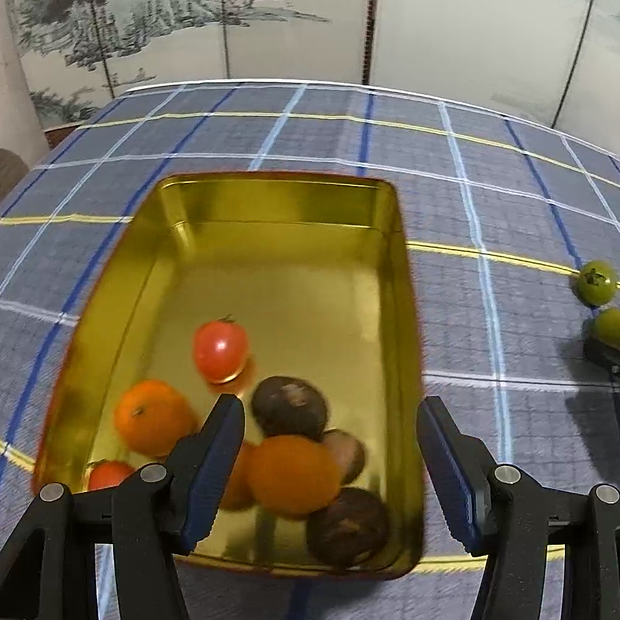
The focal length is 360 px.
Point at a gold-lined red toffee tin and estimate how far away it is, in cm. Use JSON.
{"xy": [279, 202], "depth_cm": 26.3}
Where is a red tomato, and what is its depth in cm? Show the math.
Position in the image: (220, 350)
Edges: (211, 321), (231, 381)
Apparent size = sqrt((231 - 211)^2 + (381 - 321)^2) = 63 px
True size ≈ 3.4 cm
Depth = focal length * true size / apparent size = 360 * 3.4 / 63 = 19.4 cm
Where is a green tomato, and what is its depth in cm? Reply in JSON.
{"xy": [596, 281], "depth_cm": 22.8}
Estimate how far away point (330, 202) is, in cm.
26.2
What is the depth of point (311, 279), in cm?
24.9
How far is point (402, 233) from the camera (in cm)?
21.1
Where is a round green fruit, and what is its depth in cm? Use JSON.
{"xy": [614, 326], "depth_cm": 20.0}
